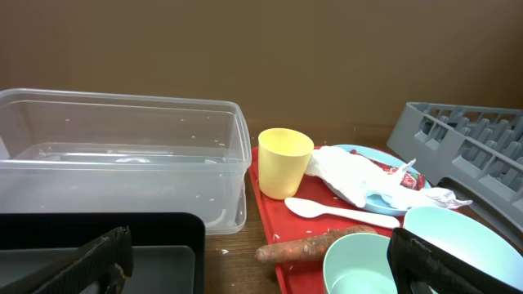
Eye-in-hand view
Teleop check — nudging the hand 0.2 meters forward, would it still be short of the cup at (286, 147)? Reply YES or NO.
YES
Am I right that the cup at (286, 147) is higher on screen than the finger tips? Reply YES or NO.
YES
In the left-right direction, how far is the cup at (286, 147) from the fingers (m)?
0.037 meters to the right
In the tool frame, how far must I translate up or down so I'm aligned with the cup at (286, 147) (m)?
0.101 meters down
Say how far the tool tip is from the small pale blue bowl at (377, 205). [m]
0.347 meters
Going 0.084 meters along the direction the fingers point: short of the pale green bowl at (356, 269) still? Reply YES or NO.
YES
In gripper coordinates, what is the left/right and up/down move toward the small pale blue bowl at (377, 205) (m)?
0.172 meters to the right; 0.177 meters down
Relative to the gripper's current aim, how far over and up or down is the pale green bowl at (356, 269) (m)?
0.102 meters to the right; 0.167 meters down
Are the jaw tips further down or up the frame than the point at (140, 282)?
up
